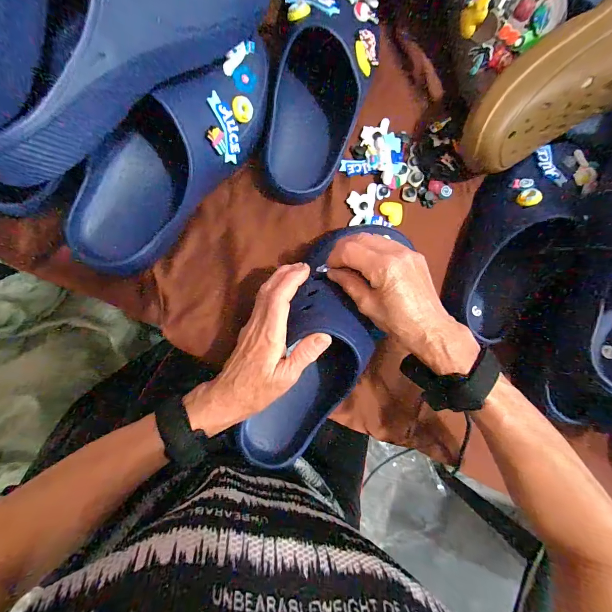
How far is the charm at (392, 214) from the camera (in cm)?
42.0
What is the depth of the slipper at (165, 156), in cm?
33.2
